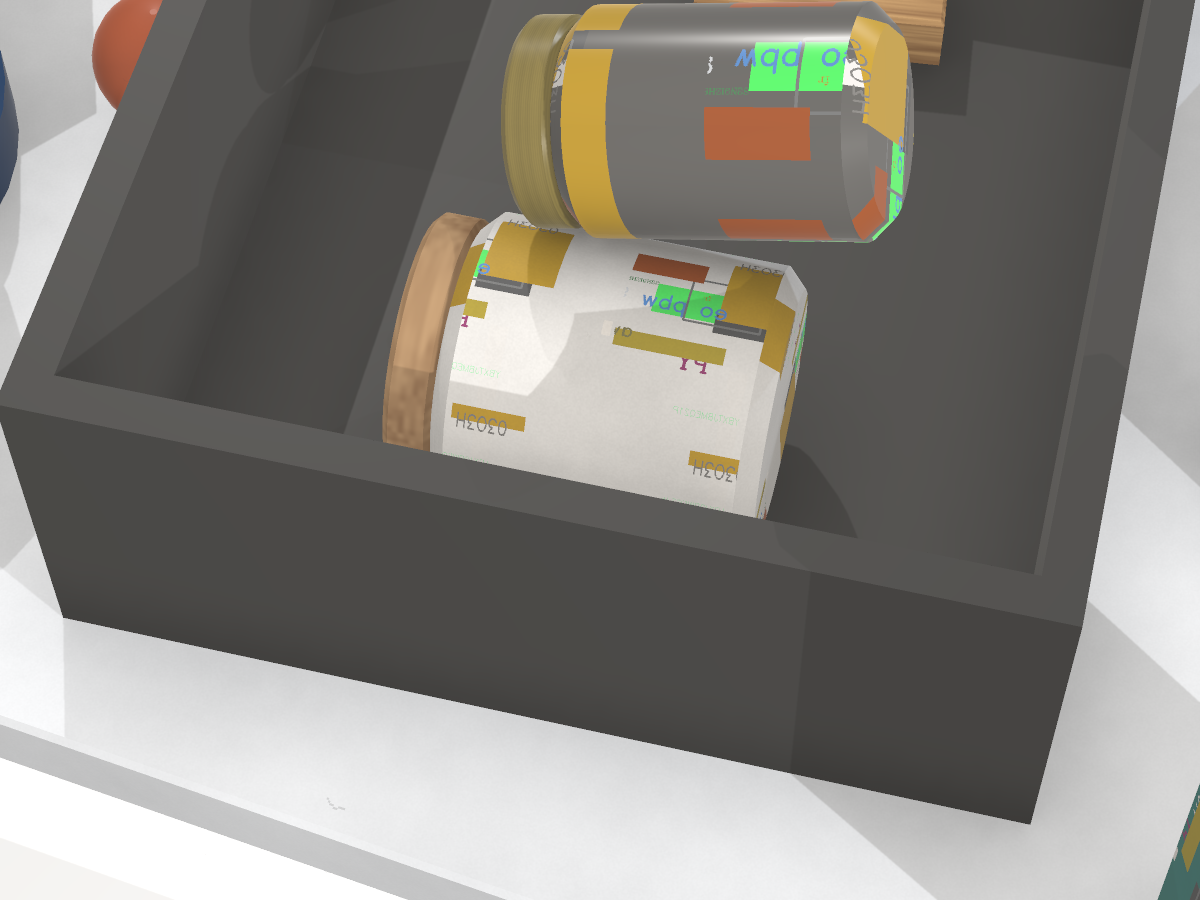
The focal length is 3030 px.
Let me know the depth of the jar at (598,360). No need to be exact.
Looks like 34 inches.

Checking: how far is point (132,11) from my camera right now? No need to be exact.
I'd estimate 39 inches.

Find the distance between point (455,147) and the camera. No need to be exact.
About 40 inches from the camera.

Tell me how far it is between point (218,212) and the jar at (598,360). No need to be exact.
Roughly 6 inches.

What's the distance to point (475,168) from the camera position? No need to be exact.
40 inches.

